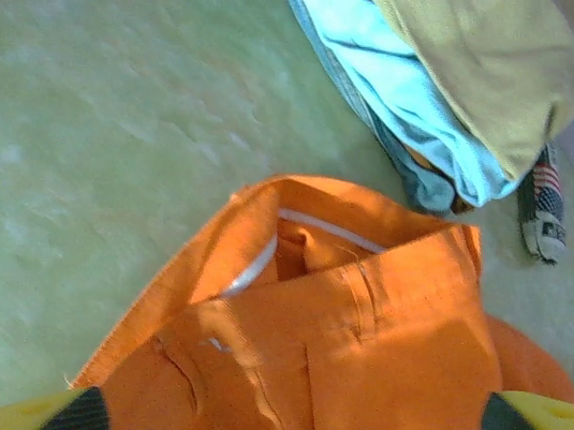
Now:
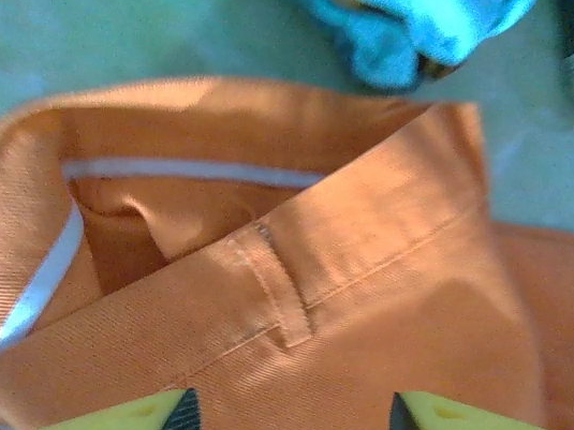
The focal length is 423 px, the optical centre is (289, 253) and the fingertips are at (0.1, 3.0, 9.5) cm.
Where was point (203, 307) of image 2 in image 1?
[322, 302]
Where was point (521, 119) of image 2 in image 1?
[496, 252]
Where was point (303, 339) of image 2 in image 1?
[370, 336]
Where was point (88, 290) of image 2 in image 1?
[273, 275]
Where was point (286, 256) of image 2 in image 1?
[370, 285]
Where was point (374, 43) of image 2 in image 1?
[431, 186]
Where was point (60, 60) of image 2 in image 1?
[278, 152]
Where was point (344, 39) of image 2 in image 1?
[415, 180]
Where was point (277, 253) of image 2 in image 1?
[366, 282]
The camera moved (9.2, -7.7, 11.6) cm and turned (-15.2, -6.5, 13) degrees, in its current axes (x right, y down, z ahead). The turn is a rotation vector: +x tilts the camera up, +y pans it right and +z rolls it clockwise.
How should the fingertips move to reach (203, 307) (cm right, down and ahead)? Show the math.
In image 1: (322, 302)
Lens distortion: small
With the camera's turn undone = (322, 302) rotated by (15.2, 6.5, -13) degrees = (369, 175)
Shift in x = 369 − 203 = 166 px
Pixels from centre = 369 − 289 = 80 px
Depth = (focal length × move right − pixels from centre × move ahead) ÷ shift = (423 × 9.2 − 80 × 11.6) ÷ 166 = (3891.6 − 928) ÷ 166 = 2963.6 ÷ 166 = 17.9 cm
Right of the camera = (x − centre x) × depth ÷ focal length = (203 − 289) × 17.9 ÷ 423 = -3.6 cm
Down from the camera = (y − centre y) × depth ÷ focal length = (307 − 253) × 17.9 ÷ 423 = 2.3 cm
Offset = (right, down, depth) − fingertips = (-3.6, 2.3, 17.9) − (0.1, 3.0, 9.5) = (-3.7, -0.7, 8.4) cm
Between the fingers? no
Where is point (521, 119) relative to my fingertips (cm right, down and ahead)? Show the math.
In image 1: (496, 252)
Lens distortion: small
With the camera's turn undone = (496, 252) rotated by (15.2, 6.5, -13) degrees = (553, 74)
Shift in y = 74 − 119 = -45 px
Pixels from centre = 74 − 253 = -179 px
Depth = (focal length × move down − pixels from centre × move ahead) ÷ shift = (423 × (-7.7) − (-179) × 11.6) ÷ (-45) = (-3257.1 − (-2076.4)) ÷ (-45) = -1180.7 ÷ (-45) = 26.2 cm
Right of the camera ≈ 14.6 cm
Down from the camera ≈ -8.4 cm
Offset = (right, down, depth) − fingertips = (14.6, -8.4, 26.2) − (0.1, 3.0, 9.5) = (14.5, -11.4, 16.7) cm
Between the fingers? no
